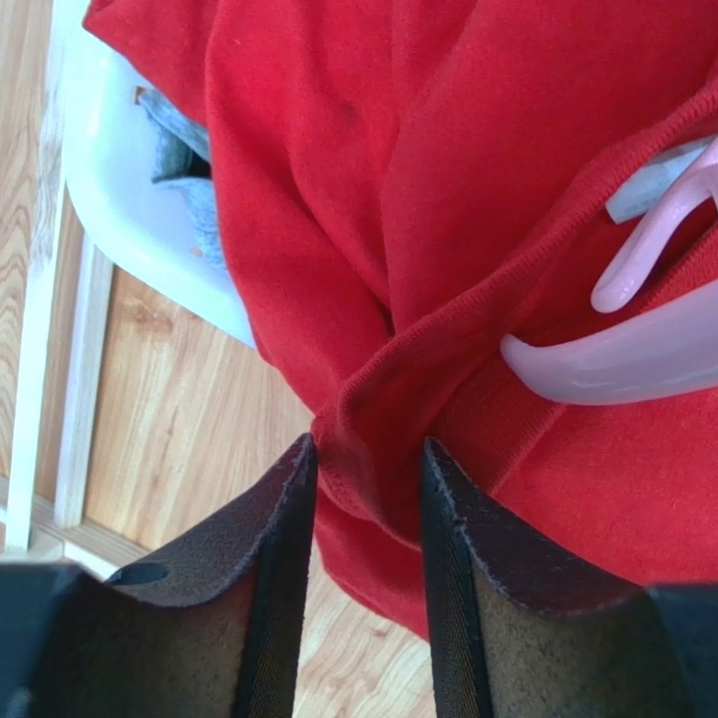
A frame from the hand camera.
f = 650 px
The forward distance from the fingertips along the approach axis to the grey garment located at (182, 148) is 5.0 inches.
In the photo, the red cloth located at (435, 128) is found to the right of the gripper.
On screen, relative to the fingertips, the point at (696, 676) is lower.
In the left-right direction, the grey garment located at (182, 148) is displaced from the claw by 2.7 inches left.
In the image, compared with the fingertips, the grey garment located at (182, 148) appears higher.
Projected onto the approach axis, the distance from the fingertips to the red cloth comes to 1.9 inches.
